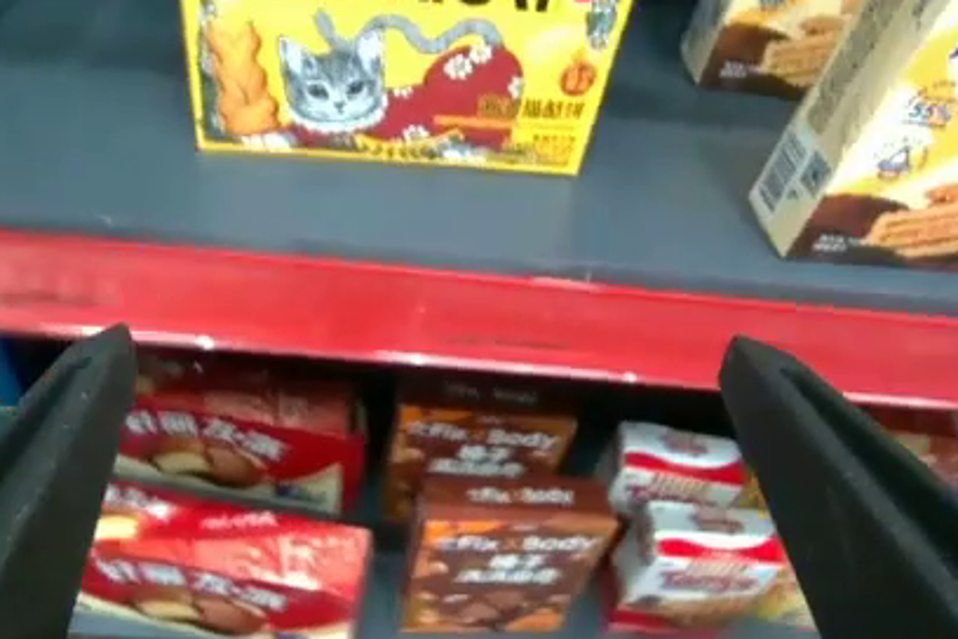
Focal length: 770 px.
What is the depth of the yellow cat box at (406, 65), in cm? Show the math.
Physical size ≈ 18.5 cm
Opposite edges: (186, 65), (611, 65)
Size in pixels = 611 - 186 = 425 px
Depth = focal length × physical size / size in pixels = 770 × 18.5 / 425 = 33.5 cm
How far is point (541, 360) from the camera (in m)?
0.348
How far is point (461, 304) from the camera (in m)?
0.333
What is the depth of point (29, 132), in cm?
34.5
